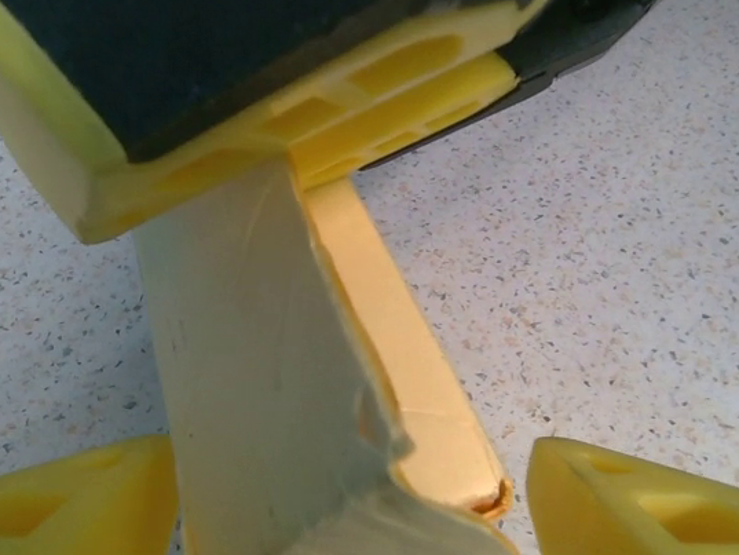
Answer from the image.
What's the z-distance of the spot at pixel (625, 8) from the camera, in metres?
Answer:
0.078
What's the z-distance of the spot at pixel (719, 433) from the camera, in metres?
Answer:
0.187
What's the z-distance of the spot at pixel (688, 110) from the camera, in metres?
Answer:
0.299
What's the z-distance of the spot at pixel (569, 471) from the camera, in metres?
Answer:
0.079
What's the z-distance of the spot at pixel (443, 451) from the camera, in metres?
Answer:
0.080
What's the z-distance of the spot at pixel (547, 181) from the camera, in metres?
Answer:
0.260
